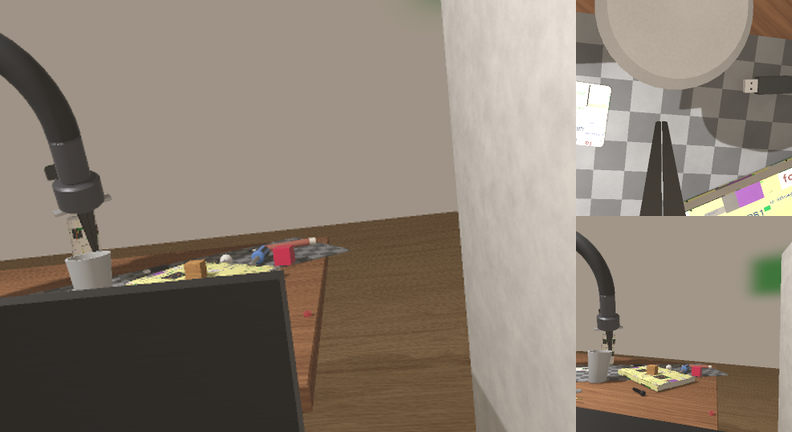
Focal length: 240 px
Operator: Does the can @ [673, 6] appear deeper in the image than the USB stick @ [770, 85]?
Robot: no
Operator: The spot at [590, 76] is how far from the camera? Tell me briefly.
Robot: 19.6 cm or so.
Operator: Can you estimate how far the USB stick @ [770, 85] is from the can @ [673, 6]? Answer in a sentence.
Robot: My estimate is 17.6 cm.
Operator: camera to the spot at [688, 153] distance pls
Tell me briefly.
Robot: Close to 23.1 cm.
